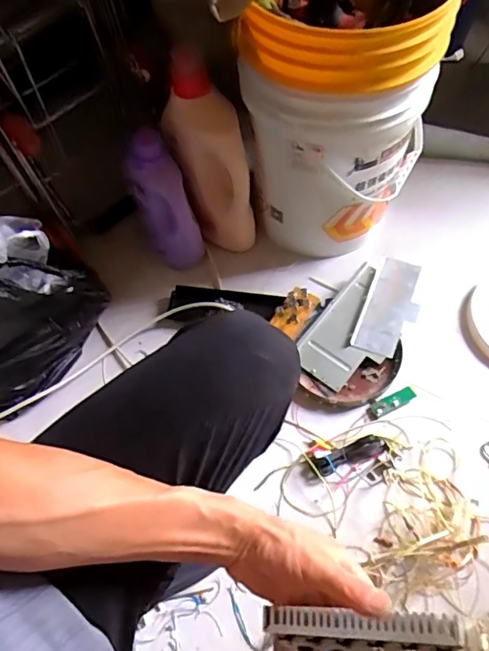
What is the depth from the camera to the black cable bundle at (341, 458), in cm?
82.6
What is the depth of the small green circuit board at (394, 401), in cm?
86.2
